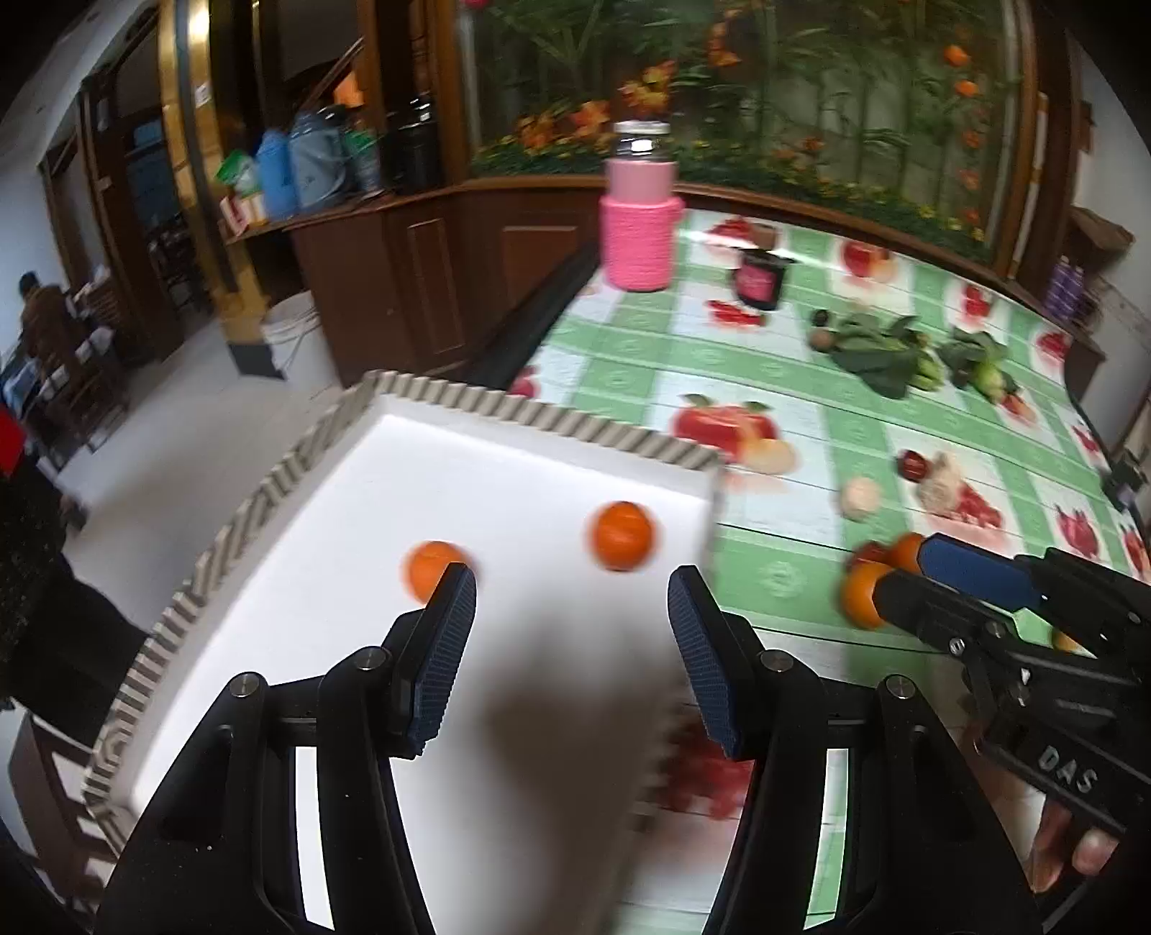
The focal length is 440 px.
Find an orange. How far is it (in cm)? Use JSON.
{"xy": [621, 531], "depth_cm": 19.9}
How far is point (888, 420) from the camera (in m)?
0.301
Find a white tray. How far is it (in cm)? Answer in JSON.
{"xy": [517, 803], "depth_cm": 13.6}
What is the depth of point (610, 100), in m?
0.899
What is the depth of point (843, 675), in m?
0.171
